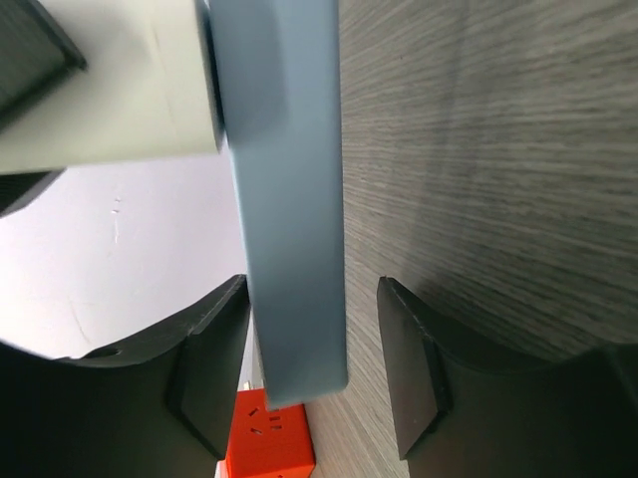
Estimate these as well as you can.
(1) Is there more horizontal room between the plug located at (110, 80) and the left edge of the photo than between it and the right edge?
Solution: no
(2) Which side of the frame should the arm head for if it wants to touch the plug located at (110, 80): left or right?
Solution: left
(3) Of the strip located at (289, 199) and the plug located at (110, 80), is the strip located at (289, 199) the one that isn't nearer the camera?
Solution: yes
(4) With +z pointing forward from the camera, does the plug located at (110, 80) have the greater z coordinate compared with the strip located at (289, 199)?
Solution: no
